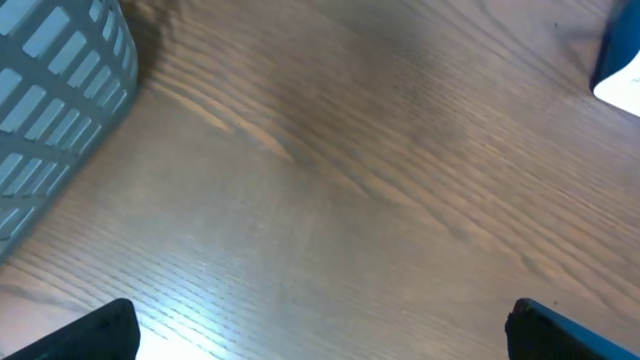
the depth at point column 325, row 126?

14.2 inches

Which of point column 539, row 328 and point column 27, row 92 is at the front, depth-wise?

point column 539, row 328

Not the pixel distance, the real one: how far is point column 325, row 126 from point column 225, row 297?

7.0 inches

